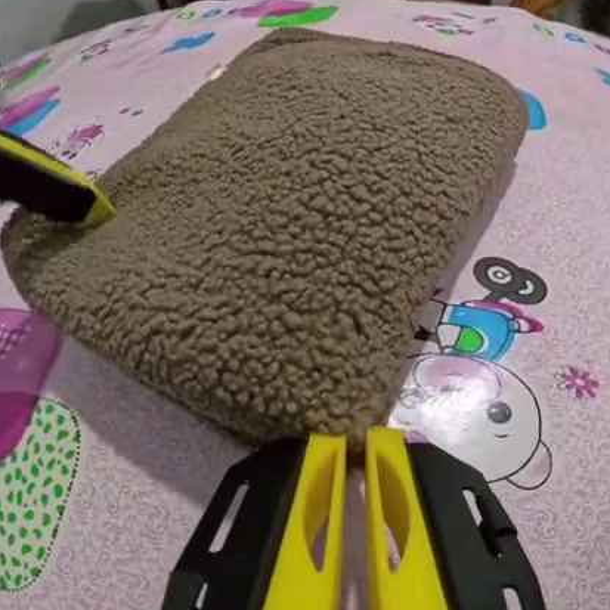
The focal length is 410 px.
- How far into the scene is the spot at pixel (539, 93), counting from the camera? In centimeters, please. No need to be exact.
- I'd estimate 44 cm.
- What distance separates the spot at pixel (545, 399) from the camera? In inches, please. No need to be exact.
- About 8 in from the camera.
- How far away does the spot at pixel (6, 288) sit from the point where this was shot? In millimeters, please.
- It's 328 mm away.
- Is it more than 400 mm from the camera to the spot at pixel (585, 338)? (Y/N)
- N
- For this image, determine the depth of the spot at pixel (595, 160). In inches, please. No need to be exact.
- It's 14 in away.
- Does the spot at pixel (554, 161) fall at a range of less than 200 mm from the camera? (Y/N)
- N
